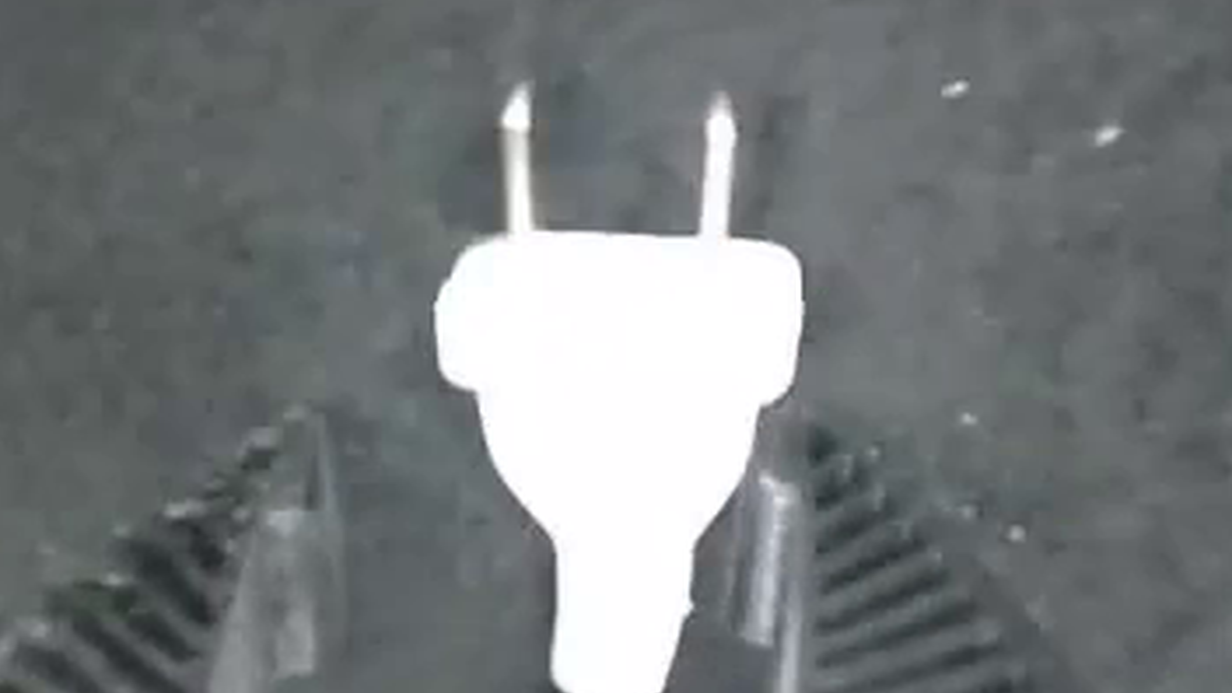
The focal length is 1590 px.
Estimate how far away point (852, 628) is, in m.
0.101
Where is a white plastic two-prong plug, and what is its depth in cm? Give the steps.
Location: (624, 365)
Edges: (434, 334), (750, 447)
Size in the image = √((750 − 434)² + (447 − 334)²) = 336 px
True size ≈ 2.4 cm
Depth = focal length × true size / size in the image = 1590 × 2.4 / 336 = 11.4 cm
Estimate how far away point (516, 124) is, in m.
0.112
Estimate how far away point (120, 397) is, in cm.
12.0
